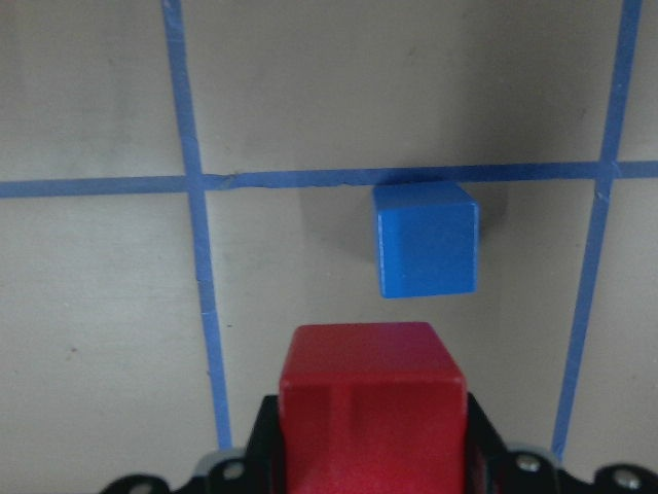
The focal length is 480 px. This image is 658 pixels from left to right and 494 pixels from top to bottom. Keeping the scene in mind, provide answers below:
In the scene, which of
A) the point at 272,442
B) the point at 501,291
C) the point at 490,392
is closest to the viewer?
the point at 272,442

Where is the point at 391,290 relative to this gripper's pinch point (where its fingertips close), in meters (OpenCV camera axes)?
(0.019, -0.035, 0.085)

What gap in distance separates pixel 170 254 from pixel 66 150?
0.082 metres

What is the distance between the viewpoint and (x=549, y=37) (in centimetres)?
25.0

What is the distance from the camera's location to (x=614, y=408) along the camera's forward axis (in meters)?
0.328

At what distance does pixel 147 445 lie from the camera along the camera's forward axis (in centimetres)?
34.1

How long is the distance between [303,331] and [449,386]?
0.197ft

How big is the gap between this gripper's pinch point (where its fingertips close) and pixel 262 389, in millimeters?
179

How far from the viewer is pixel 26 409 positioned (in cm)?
33.2

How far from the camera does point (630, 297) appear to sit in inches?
11.80

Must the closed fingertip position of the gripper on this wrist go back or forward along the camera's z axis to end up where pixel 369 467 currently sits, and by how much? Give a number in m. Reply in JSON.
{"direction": "back", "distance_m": 0.027}

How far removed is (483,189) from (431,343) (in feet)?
0.491

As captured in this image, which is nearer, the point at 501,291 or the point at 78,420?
the point at 501,291

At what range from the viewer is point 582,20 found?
24.7 centimetres

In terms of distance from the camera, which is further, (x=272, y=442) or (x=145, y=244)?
(x=145, y=244)

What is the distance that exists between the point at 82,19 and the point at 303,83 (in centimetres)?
12.0

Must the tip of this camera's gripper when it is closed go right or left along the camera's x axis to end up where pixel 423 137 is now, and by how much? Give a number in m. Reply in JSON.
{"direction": "right", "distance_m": 0.040}

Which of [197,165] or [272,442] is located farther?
[197,165]

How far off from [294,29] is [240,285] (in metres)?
0.151

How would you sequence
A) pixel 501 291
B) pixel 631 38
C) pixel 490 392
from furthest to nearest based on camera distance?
pixel 490 392 → pixel 501 291 → pixel 631 38

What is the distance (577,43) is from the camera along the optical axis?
25.1 centimetres

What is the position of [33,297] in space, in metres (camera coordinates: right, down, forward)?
(-0.189, 0.032, 0.303)

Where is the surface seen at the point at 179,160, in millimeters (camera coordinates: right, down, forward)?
(-87, -50, 273)

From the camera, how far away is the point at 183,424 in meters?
0.335

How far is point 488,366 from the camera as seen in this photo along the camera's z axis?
1.041ft

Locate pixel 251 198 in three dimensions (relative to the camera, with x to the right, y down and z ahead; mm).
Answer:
(-47, -29, 280)

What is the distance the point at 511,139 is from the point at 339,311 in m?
0.144
